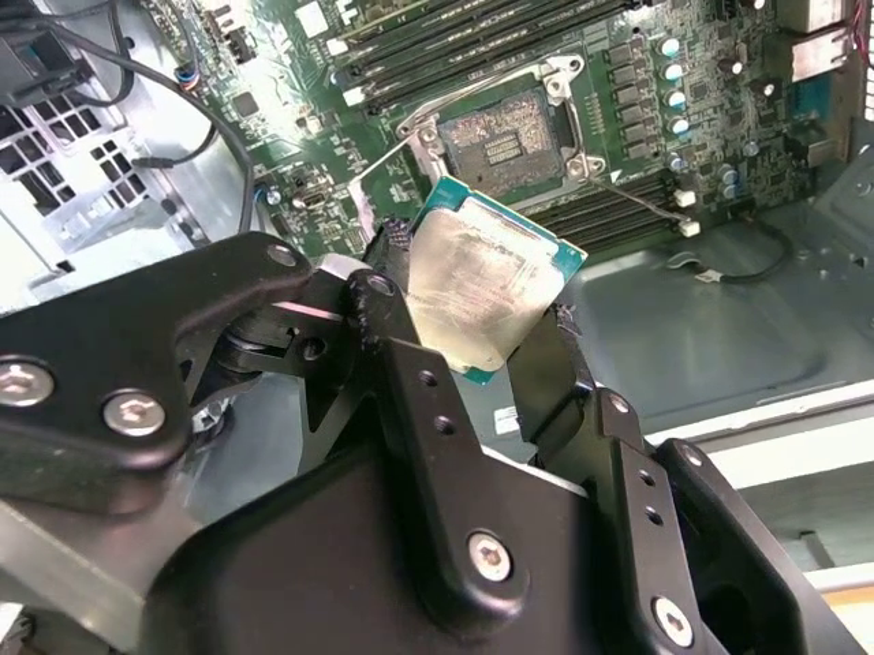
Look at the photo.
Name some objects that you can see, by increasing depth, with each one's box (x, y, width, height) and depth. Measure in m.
black cable: [165, 0, 36, 75], 0.265 m
black cable: [70, 0, 65, 108], 0.269 m
black cable: [720, 220, 75, 65], 0.282 m
green motherboard: [145, 0, 683, 257], 0.283 m
black cable: [131, 124, 87, 45], 0.312 m

